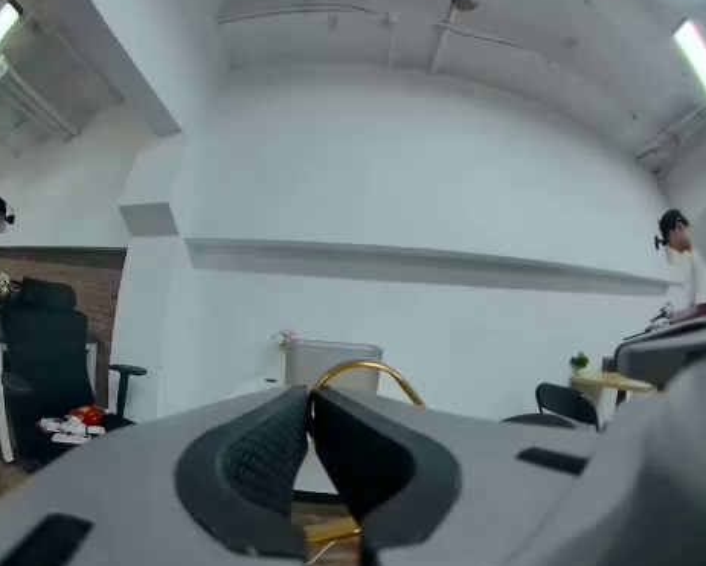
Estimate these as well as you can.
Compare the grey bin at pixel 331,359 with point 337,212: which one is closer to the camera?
The grey bin at pixel 331,359.

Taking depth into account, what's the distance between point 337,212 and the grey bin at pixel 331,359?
29 inches.

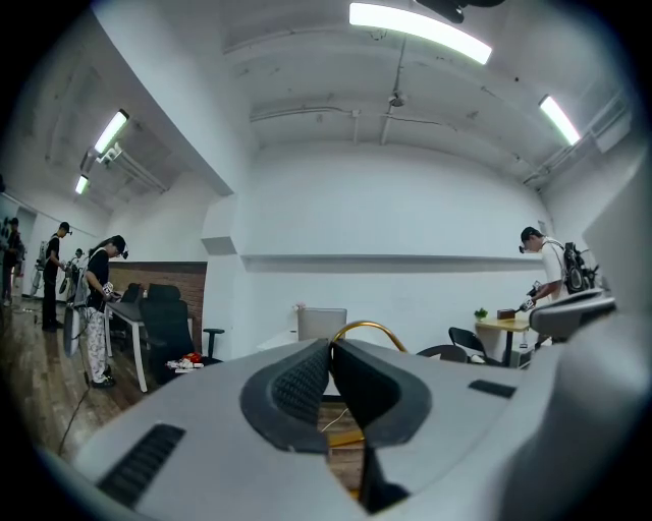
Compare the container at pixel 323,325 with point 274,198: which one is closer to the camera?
The container at pixel 323,325.

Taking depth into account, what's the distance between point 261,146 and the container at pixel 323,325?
97 inches.

